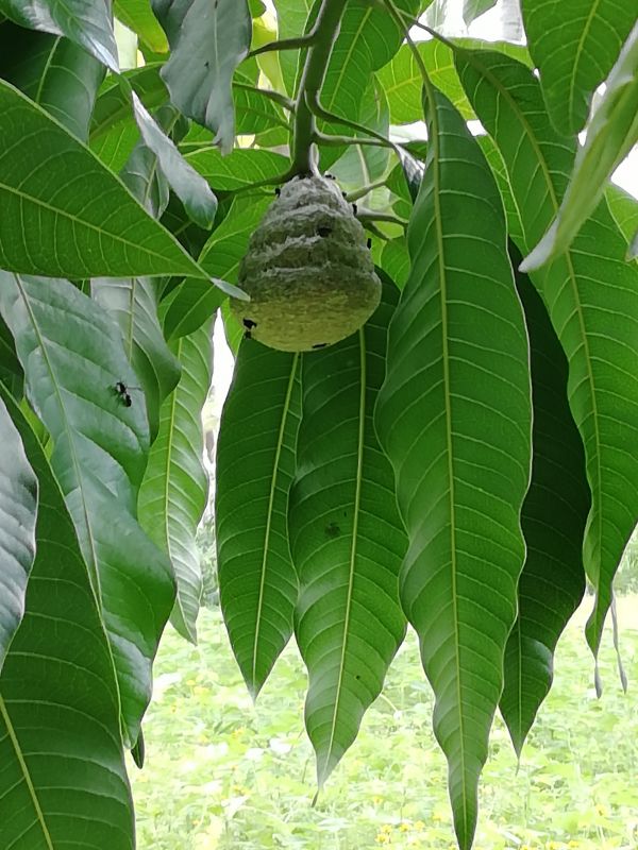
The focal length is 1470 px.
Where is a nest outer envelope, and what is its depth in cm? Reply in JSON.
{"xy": [307, 270], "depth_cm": 53.1}
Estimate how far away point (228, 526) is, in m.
0.653
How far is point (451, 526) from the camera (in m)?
0.512
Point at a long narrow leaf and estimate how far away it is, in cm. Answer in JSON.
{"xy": [345, 539], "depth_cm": 60.0}
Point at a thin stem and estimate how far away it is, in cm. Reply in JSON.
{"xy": [284, 45], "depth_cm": 52.9}
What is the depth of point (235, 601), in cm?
65.9
